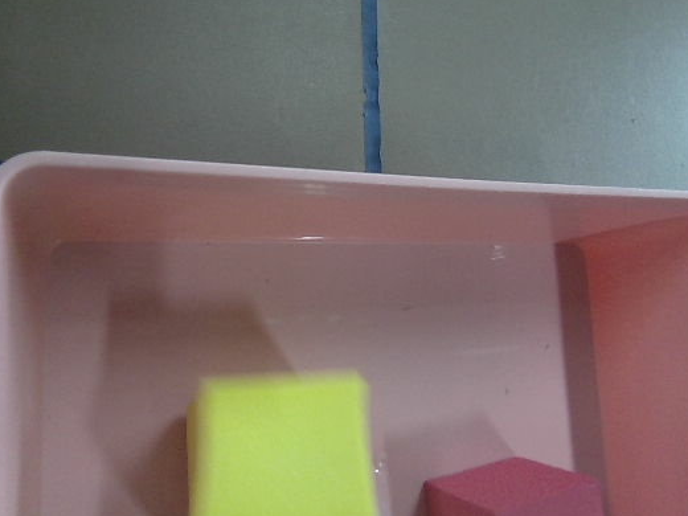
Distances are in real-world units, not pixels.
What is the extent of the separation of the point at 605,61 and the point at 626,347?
0.650ft

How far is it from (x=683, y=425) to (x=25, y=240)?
327 mm

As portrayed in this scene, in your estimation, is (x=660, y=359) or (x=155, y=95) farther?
(x=660, y=359)

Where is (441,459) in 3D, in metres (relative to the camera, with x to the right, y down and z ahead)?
(0.051, 0.107, 0.327)

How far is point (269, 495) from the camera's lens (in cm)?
23.5

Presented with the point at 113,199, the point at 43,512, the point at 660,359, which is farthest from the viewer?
the point at 660,359

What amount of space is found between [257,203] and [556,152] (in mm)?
232

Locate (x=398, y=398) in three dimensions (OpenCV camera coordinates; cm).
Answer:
(2.9, 7.3, 32.2)

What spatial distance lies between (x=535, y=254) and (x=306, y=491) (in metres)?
0.204

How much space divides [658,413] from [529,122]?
0.615 ft

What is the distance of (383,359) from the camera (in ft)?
1.052

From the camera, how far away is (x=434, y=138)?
353mm

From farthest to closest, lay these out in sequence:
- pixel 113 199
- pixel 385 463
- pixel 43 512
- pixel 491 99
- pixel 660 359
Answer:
pixel 491 99 > pixel 660 359 > pixel 385 463 > pixel 43 512 > pixel 113 199

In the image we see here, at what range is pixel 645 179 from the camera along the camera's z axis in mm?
417

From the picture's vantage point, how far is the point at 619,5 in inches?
16.90

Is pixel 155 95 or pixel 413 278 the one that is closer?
pixel 155 95

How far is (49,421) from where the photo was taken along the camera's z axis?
0.850ft

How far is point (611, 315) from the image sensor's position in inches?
14.44

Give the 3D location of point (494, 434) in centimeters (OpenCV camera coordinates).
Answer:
(8.3, 9.8, 34.1)

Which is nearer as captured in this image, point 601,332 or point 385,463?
point 385,463

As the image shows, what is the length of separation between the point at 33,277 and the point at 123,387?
2.39 inches

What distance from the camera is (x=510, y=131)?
1.233 ft

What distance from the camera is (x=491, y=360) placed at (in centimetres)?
34.7
